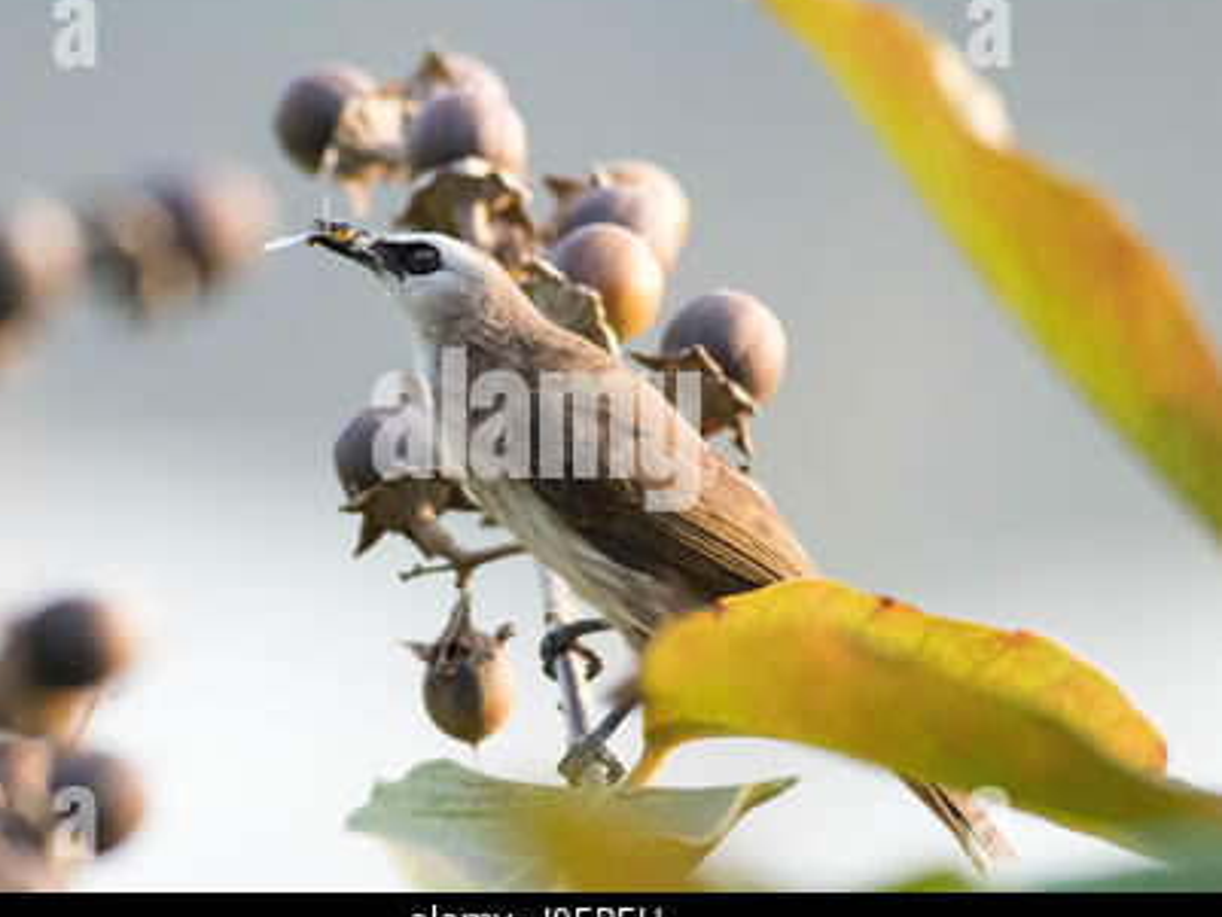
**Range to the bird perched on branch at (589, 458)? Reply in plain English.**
The bird perched on branch at (589, 458) has a depth from the camera of 22.3 in.

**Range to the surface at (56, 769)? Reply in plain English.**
The surface at (56, 769) has a depth from the camera of 12.9 in.

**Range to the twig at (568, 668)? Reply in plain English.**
The twig at (568, 668) has a depth from the camera of 18.9 in.

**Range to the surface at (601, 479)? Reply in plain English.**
The surface at (601, 479) has a depth from the camera of 22.3 in.

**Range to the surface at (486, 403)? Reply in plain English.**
The surface at (486, 403) has a depth from the camera of 22.4 in.

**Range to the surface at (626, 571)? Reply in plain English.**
The surface at (626, 571) has a depth from the camera of 22.1 in.

